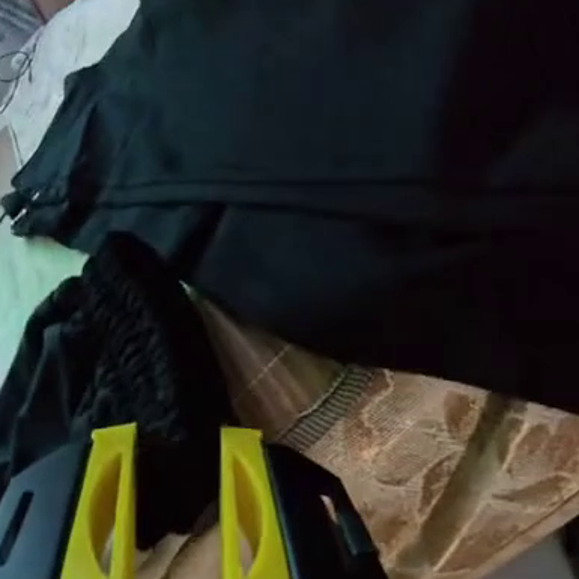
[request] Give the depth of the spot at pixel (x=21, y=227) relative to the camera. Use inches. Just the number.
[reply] 25.5
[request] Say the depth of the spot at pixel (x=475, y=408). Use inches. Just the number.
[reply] 8.8
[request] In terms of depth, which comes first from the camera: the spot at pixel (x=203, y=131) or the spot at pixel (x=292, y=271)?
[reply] spot at pixel (x=292, y=271)
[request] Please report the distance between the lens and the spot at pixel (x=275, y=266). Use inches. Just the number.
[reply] 9.8
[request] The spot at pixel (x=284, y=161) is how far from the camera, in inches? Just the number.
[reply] 11.1
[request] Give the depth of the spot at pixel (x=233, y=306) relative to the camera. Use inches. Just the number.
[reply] 10.3
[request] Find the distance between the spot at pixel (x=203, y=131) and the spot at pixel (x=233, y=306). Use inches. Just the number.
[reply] 8.0
